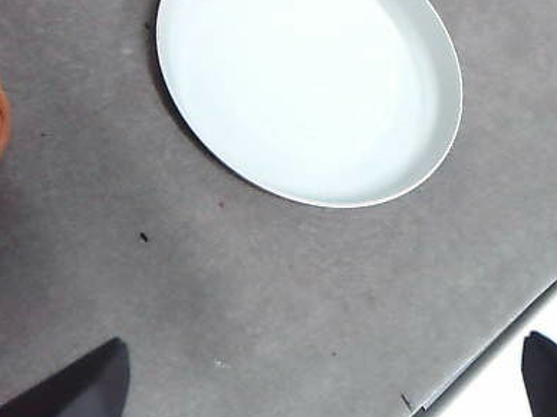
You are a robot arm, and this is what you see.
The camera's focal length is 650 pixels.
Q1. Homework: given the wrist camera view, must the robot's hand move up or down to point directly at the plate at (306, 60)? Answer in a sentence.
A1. To be aimed dead at the plate at (306, 60), I should move in my camera view up.

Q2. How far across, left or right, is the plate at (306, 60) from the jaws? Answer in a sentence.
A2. To line the gripper up with the plate at (306, 60), it needs to move 0.014 m left.

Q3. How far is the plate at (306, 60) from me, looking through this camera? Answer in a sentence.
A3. The depth at the plate at (306, 60) is 0.392 m.

